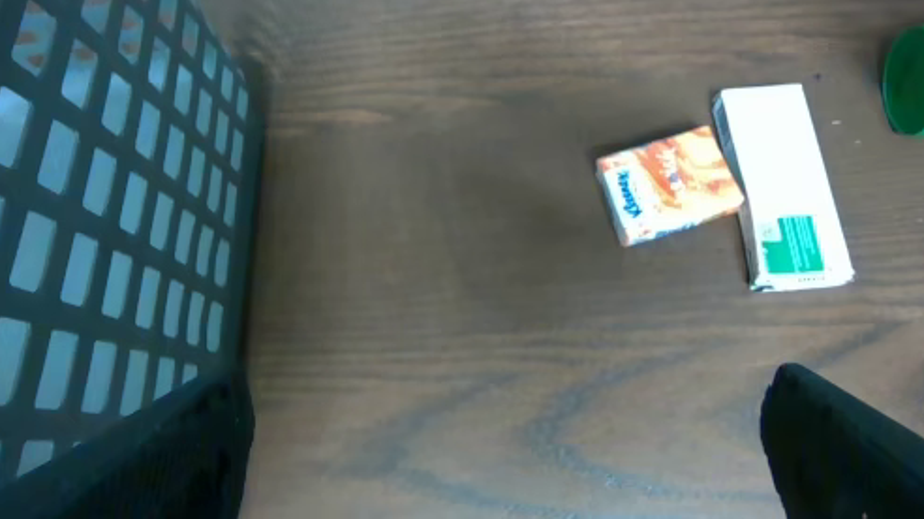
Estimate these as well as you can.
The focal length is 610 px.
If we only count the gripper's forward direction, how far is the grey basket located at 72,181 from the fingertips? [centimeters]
13.5 centimetres.

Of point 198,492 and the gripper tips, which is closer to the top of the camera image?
The gripper tips.

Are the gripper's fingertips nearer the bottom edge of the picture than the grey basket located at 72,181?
Yes.

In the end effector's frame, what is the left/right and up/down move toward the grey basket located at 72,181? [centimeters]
Left: 16.4 centimetres, down: 2.9 centimetres.

